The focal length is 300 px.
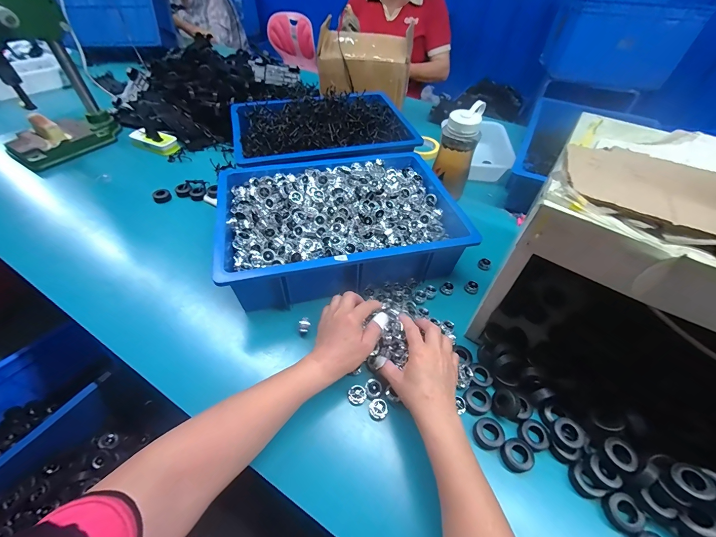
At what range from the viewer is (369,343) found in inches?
16.76

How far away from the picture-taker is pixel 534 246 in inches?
13.97

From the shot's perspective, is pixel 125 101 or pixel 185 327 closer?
pixel 185 327

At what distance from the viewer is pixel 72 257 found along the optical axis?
0.760 m

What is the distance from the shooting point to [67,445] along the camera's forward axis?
1.961 feet

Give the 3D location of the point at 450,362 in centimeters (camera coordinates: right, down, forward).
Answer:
(12.7, 12.9, 41.6)

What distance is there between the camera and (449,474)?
31.8 centimetres

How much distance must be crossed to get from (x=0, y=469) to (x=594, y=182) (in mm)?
1022

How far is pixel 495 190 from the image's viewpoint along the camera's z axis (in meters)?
0.844

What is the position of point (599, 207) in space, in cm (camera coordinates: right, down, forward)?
(25.4, -6.4, 31.9)

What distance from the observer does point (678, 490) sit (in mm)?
366

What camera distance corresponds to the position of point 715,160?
39.9cm

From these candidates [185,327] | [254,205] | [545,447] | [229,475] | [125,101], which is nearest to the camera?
[229,475]

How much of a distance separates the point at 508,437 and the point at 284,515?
38.0 centimetres

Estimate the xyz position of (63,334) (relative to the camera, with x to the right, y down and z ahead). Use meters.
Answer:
(-1.033, 0.232, 1.060)

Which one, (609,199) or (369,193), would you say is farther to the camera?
(369,193)

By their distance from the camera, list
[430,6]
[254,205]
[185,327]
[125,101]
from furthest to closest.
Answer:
[430,6] > [125,101] > [254,205] > [185,327]

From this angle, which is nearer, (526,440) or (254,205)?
(526,440)

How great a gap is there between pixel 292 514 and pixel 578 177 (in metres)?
0.639

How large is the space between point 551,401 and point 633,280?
224mm

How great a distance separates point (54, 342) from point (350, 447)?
1225 mm

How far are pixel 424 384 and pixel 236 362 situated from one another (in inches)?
11.59

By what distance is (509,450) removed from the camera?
0.401 meters
